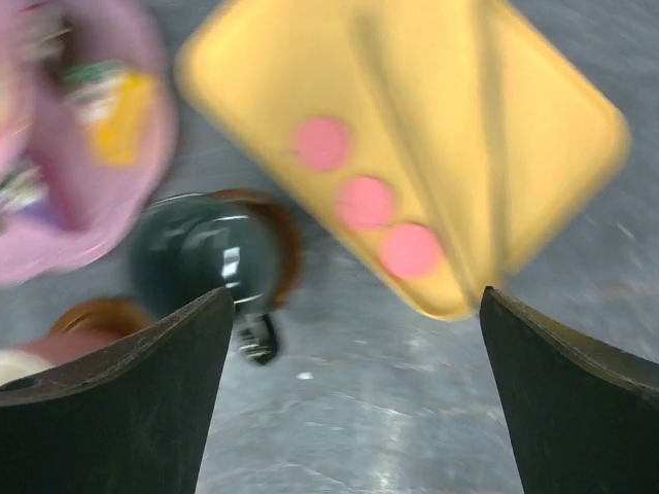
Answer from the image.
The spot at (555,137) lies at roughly 34.3 cm from the camera.
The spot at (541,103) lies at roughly 34.4 cm from the camera.
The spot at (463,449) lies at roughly 35.9 cm from the camera.
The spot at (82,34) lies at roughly 36.0 cm from the camera.
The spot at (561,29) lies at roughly 34.5 cm from the camera.
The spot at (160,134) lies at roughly 35.9 cm from the camera.
